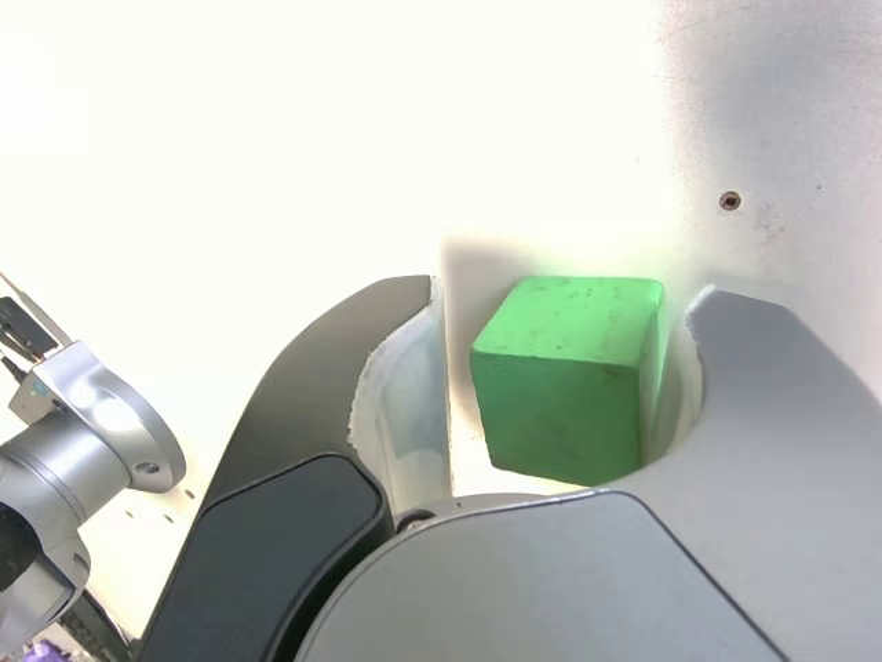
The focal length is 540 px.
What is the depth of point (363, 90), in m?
0.152
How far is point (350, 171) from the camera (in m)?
0.169
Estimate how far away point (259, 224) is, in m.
0.199
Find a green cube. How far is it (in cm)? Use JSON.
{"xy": [589, 338], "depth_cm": 12.3}
